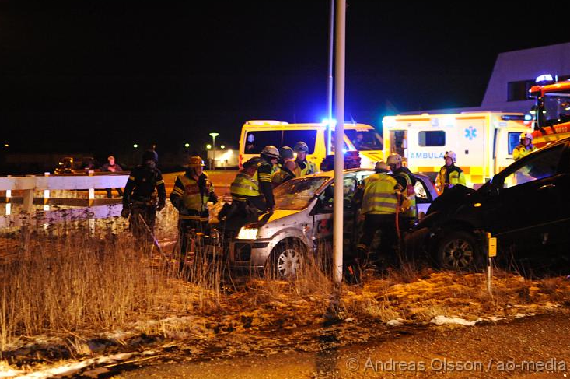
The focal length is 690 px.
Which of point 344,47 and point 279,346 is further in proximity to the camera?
point 344,47

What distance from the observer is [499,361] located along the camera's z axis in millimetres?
5276

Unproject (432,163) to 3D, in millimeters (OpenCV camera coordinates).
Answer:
(4099, -712, 19017)

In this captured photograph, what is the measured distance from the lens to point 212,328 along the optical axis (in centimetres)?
632

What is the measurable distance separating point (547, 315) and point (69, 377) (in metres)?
4.35

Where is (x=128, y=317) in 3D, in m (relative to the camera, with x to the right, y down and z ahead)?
(-1.44, 1.18, 6.37)

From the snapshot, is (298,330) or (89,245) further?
(89,245)

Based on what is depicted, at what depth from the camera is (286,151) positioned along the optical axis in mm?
11403

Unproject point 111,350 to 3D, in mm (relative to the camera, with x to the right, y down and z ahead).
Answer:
(-1420, 1318, 5663)

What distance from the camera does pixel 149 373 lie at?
5.07m

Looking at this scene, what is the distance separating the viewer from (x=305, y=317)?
6617 mm

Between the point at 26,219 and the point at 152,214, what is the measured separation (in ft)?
5.84

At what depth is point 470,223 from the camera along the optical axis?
8713 millimetres

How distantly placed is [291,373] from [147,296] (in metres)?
2.25

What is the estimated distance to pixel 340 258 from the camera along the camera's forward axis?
735 centimetres

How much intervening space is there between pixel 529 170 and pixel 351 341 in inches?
157

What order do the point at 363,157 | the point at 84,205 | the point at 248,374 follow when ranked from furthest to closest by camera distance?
the point at 363,157 > the point at 84,205 > the point at 248,374

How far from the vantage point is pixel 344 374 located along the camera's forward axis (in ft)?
16.5

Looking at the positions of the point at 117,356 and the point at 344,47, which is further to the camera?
the point at 344,47

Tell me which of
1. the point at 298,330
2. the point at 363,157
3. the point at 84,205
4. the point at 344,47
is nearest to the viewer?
the point at 298,330

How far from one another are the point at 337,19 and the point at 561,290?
12.5 feet

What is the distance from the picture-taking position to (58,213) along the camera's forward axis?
1131 centimetres

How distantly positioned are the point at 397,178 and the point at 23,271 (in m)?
4.81
